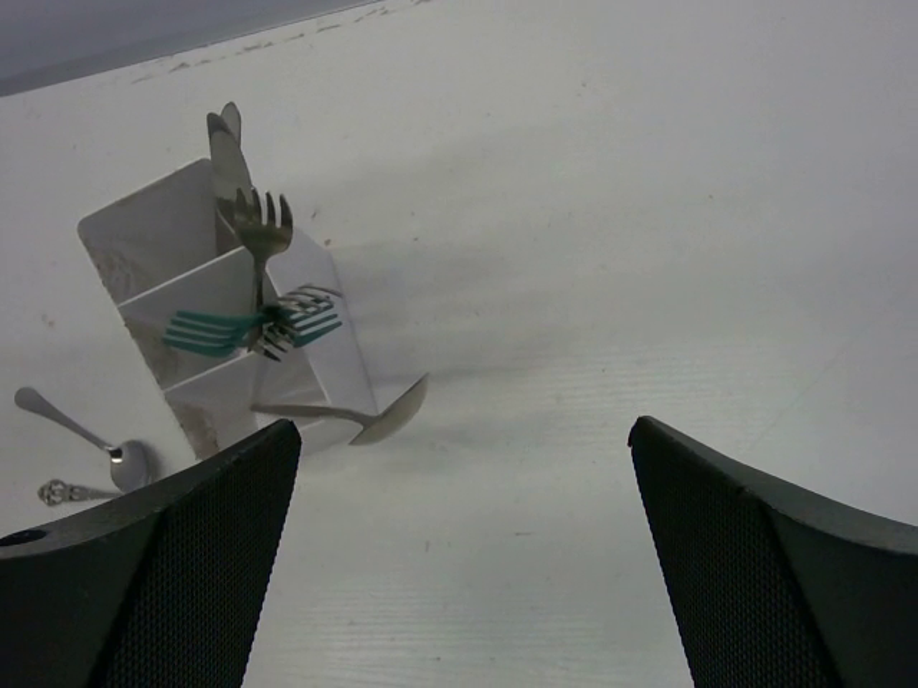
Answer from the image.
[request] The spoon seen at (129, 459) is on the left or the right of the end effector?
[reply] Left
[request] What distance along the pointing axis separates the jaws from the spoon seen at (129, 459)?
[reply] 12.5 cm
